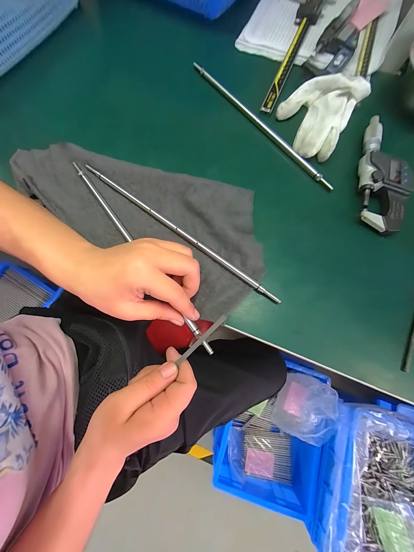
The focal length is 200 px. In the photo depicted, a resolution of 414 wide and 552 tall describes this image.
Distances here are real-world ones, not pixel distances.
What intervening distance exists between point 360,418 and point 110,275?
72.9cm

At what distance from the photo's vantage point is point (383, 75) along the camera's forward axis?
29.5 cm

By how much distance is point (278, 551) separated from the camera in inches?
40.66

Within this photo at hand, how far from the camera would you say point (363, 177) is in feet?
0.774

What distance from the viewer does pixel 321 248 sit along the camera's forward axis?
23.0 centimetres

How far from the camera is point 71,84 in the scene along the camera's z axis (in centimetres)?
39.0

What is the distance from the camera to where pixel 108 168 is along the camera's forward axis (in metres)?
0.246

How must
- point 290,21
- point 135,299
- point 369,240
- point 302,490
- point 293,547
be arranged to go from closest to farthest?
point 135,299, point 369,240, point 290,21, point 302,490, point 293,547

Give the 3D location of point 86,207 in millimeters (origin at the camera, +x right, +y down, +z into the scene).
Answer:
(-145, -82, 239)

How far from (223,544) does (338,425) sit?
105.7cm

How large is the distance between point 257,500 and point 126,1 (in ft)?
3.935

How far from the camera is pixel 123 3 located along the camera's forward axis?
369 millimetres

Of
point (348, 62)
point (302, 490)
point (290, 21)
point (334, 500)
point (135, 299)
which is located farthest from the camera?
point (302, 490)

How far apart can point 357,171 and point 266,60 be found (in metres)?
0.238

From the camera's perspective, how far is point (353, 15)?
1.010 ft

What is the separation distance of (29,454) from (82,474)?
0.065 m

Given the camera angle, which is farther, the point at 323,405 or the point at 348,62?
the point at 323,405

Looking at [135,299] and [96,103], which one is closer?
[135,299]

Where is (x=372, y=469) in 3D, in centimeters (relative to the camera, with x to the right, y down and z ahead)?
(47.5, 55.6, 57.3)

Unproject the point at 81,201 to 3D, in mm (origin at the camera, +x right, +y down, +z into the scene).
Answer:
(-152, -91, 241)

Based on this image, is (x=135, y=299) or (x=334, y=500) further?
(x=334, y=500)

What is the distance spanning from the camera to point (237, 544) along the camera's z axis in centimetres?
103.9

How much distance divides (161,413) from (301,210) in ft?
0.868
